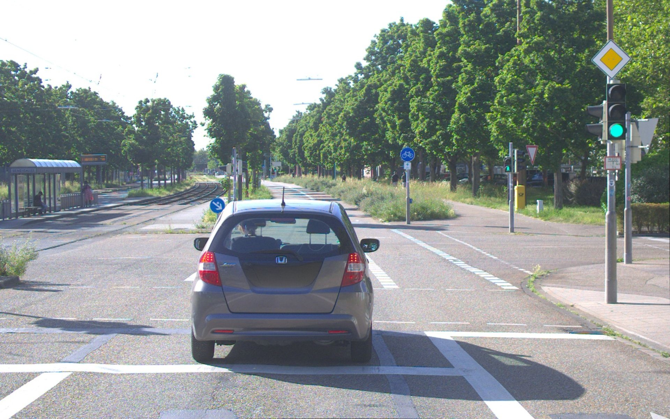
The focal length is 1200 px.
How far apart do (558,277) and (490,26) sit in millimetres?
44163

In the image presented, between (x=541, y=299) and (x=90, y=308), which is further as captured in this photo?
(x=541, y=299)

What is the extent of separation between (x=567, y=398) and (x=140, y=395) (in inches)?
132

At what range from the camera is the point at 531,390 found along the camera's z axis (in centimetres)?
971

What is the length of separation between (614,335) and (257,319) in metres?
5.67

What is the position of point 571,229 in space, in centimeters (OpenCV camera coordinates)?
(889, 89, 4453)

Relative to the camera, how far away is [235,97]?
54700mm

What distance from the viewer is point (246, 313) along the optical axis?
404 inches

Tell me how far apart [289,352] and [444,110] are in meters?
65.1

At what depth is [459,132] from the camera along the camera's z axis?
74.1 m

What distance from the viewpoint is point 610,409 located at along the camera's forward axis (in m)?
8.92

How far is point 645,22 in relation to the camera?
66238 mm

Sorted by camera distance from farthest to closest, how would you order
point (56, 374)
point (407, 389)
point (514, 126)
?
1. point (514, 126)
2. point (56, 374)
3. point (407, 389)

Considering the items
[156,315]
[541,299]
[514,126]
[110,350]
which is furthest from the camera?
[514,126]

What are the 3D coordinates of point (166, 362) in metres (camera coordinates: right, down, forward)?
(-1.55, 1.45, 11.13)

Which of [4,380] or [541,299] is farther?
[541,299]

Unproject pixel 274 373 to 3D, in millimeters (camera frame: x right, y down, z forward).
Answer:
(-515, 1467, 10529)

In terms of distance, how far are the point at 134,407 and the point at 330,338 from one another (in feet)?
6.85

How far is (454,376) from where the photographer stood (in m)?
10.5

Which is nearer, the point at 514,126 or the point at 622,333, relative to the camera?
the point at 622,333

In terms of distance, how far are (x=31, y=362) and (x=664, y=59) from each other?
4691 cm

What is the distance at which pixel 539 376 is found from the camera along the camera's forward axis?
10.6 meters

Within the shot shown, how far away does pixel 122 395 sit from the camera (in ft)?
30.4
